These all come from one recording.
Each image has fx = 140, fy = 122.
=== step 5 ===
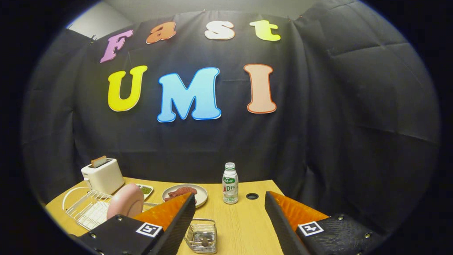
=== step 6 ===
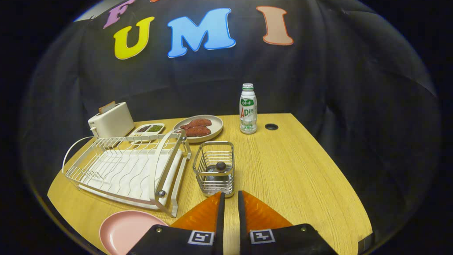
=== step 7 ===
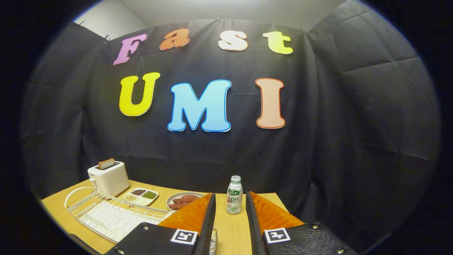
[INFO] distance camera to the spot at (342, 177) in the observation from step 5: 19.5 in
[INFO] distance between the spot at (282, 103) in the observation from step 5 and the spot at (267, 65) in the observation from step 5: 10.4 in
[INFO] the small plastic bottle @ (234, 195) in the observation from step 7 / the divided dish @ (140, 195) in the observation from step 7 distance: 18.4 in
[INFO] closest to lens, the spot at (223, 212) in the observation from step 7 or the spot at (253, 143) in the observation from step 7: the spot at (223, 212) in the observation from step 7
